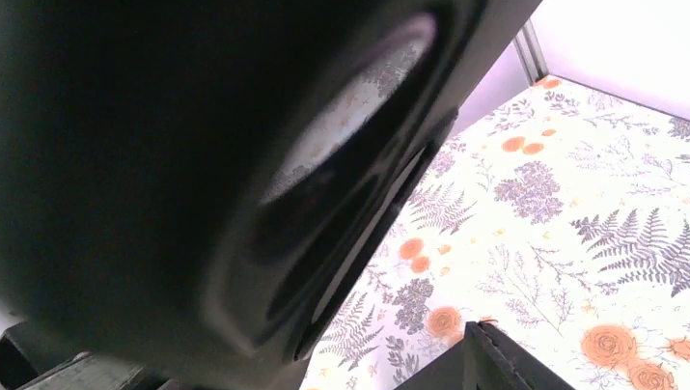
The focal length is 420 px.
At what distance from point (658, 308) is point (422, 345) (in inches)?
9.33

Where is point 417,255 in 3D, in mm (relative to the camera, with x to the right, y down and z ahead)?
(104, 87, 592)

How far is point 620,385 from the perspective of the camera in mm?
338

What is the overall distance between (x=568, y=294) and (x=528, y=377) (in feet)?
1.37

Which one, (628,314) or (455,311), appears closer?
(628,314)

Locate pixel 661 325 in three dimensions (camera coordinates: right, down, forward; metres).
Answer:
(0.280, 0.116, 0.353)

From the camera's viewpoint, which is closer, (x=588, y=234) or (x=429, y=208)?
(x=588, y=234)

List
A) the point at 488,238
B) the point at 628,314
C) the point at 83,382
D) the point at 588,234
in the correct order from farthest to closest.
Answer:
the point at 488,238, the point at 588,234, the point at 628,314, the point at 83,382

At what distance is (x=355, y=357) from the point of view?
0.52 m

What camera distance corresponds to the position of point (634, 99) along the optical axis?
0.58m

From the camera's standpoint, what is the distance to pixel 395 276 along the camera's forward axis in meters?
0.59

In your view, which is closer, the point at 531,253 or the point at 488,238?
the point at 531,253

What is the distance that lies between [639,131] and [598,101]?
0.10m

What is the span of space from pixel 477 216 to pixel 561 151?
0.15m

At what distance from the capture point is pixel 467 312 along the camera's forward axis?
1.563ft

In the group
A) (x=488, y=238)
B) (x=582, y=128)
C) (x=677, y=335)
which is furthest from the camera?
(x=582, y=128)

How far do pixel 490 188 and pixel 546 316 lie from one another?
232 mm

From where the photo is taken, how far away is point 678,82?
48.9cm

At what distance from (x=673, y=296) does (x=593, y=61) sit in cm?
40.4

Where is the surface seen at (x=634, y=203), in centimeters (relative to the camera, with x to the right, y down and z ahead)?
(32.8, 0.9, 45.6)

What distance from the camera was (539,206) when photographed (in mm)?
531

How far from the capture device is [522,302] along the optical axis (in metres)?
0.45

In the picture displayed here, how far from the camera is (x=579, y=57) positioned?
650mm
